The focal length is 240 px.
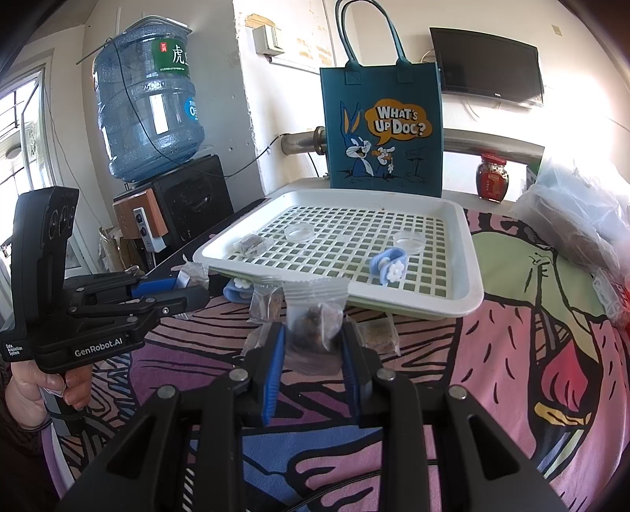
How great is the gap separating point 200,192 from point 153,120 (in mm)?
212

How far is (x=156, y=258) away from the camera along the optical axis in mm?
527

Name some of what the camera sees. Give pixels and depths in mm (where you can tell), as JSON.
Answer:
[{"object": "water jug", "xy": [145, 102]}, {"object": "tote bag", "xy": [379, 126], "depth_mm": 432}]

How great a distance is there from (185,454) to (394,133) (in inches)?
21.45

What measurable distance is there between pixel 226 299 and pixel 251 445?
16.4 cm

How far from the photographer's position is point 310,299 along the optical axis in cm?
12.1

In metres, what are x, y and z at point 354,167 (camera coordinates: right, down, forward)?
(0.094, -0.219, 0.502)

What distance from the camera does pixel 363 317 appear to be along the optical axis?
20.9 cm

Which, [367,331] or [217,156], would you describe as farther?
[217,156]

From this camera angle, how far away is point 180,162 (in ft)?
1.523

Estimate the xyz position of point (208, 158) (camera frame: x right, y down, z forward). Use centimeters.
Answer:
(-25.6, -26.5, 51.5)

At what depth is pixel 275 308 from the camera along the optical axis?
0.206 metres

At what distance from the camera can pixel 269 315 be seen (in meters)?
0.200

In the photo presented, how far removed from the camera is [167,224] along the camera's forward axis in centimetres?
43.3

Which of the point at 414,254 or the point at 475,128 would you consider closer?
the point at 414,254

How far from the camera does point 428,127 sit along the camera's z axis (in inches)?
14.86

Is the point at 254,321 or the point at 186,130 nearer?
the point at 254,321

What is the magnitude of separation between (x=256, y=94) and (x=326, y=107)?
0.199m
